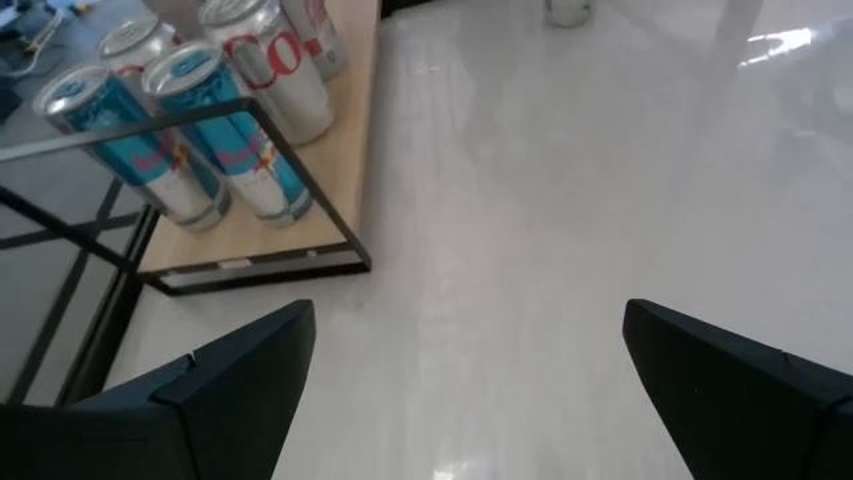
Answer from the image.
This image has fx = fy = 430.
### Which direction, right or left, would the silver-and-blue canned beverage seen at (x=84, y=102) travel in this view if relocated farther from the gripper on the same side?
Left.

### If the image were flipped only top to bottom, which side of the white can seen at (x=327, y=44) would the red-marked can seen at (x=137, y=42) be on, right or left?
Left.

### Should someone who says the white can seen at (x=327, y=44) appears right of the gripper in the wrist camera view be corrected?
Yes.

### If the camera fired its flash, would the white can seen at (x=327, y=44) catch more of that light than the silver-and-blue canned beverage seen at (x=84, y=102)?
No.

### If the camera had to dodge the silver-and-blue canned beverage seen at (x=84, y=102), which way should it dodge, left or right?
Right.

